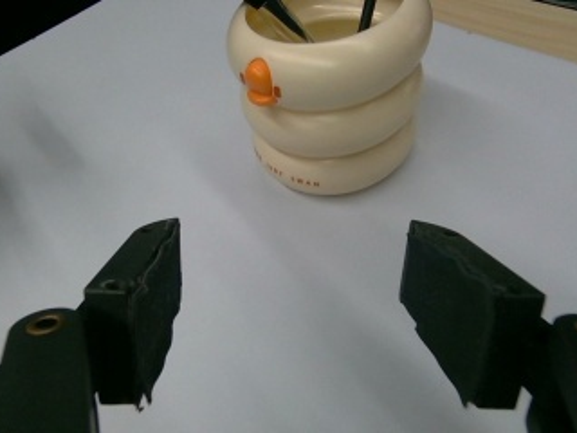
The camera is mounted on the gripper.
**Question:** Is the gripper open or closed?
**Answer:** The gripper is open.

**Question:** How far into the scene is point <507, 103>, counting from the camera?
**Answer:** 27.0 cm

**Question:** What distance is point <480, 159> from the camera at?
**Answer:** 24.6 cm

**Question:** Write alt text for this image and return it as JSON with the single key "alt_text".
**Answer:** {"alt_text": "Wrist camera view of two dark gripper fingers and a cream ringed holder with an orange beak on a pale tabletop."}

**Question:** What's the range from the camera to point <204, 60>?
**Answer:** 36.0 cm

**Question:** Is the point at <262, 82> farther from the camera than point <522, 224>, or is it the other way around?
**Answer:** point <522, 224>

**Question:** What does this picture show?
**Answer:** A dark two-fingered gripper is over a pale surface, facing a cream ringed holder with an orange beak-like decoration and a couple of dark, slender items inside.

